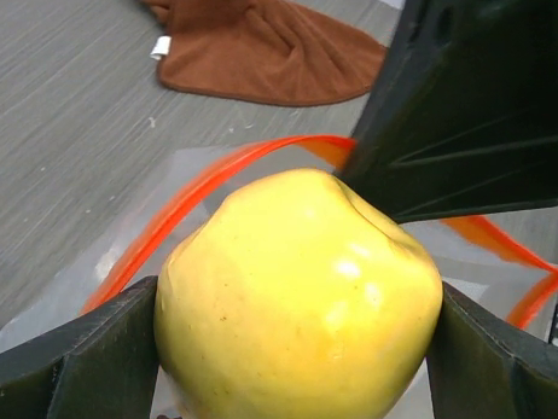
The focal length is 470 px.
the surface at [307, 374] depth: 10.1 cm
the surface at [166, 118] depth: 45.0 cm
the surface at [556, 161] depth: 13.4 cm
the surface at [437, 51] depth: 11.5 cm
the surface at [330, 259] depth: 10.8 cm
